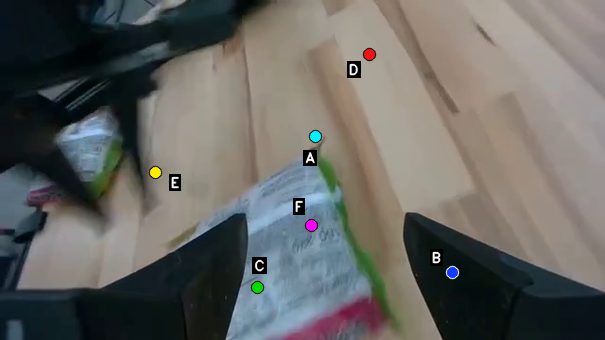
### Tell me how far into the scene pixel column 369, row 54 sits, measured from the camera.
0.243 m

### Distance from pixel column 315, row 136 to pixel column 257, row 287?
0.116 m

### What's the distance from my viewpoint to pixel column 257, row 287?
0.169 m

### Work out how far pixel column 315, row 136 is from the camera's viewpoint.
0.233 m

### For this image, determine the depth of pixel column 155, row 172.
0.317 m

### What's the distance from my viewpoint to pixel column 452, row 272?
0.079 m

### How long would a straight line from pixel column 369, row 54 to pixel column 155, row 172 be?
0.236 m

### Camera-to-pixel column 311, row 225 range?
0.170 m

